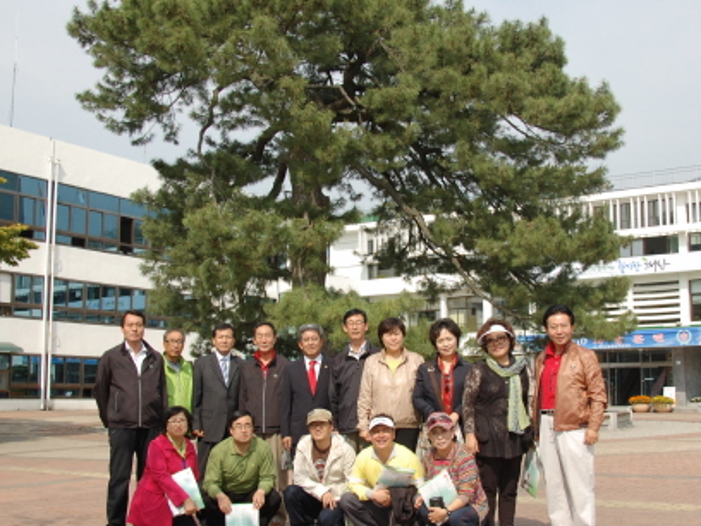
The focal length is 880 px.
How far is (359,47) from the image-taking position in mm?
17899

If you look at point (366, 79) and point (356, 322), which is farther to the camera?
point (366, 79)

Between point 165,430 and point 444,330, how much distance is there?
2372mm

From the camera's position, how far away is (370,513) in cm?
671

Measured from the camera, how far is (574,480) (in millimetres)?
6398

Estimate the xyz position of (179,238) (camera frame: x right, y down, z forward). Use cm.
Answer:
(-336, -49, 1738)

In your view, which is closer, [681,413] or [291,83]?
[291,83]

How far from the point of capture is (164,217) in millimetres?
18157

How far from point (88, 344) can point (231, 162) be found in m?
24.4

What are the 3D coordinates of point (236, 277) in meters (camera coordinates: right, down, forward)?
(-2.09, 0.27, 16.14)

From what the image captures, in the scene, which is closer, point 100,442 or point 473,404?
point 473,404

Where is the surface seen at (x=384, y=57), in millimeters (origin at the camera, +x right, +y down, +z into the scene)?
(689, -4212, 17979)

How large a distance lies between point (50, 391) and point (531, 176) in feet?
90.3

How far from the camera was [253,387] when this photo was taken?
25.5 ft

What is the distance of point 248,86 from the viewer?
1737cm

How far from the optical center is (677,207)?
1818 inches

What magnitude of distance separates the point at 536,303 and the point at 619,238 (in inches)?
82.8

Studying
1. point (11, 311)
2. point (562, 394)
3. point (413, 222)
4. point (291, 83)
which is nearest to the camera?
point (562, 394)

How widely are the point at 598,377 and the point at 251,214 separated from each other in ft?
33.6

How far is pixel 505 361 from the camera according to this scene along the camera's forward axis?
6.85 m

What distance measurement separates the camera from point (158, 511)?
6.73m

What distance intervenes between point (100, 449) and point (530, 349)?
922 cm

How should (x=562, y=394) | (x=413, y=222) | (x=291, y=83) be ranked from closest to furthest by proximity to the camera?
(x=562, y=394) → (x=291, y=83) → (x=413, y=222)
